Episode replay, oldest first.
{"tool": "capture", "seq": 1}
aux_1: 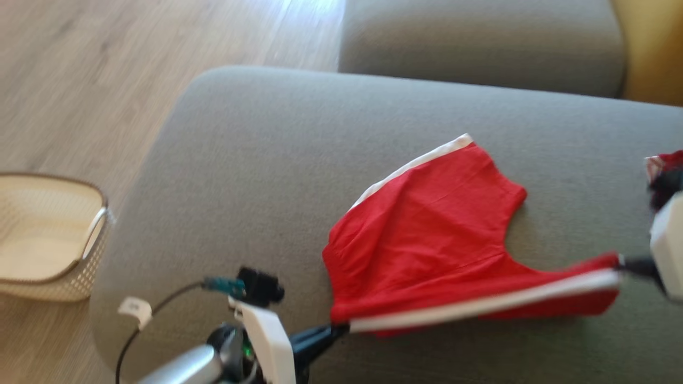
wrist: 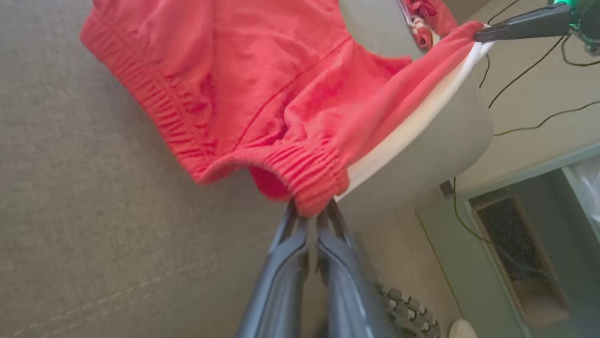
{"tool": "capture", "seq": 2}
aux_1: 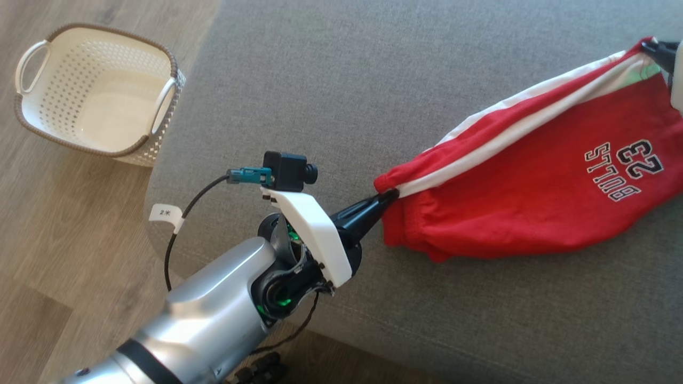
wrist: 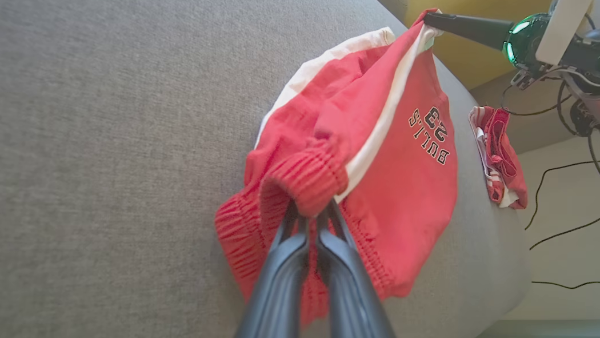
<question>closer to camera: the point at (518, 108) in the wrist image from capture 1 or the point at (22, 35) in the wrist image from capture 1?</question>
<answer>point at (22, 35) in the wrist image from capture 1</answer>
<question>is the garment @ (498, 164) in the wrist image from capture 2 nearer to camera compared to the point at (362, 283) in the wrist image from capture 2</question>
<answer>nope</answer>
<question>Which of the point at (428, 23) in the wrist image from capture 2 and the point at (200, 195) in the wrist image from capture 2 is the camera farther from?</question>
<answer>point at (428, 23) in the wrist image from capture 2</answer>
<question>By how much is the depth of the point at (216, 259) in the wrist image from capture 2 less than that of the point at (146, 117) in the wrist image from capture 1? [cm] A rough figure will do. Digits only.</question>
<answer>4</answer>
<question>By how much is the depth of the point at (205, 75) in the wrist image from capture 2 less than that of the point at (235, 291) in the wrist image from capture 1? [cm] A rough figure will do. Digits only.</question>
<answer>4</answer>
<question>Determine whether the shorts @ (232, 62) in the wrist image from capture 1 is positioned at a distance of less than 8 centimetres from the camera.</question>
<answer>nope</answer>
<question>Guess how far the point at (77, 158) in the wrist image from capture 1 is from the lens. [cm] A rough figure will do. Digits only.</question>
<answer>14</answer>
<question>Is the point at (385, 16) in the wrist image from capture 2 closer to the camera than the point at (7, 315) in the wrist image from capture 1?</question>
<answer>nope</answer>
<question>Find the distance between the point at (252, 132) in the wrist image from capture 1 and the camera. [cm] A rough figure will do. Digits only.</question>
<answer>17</answer>
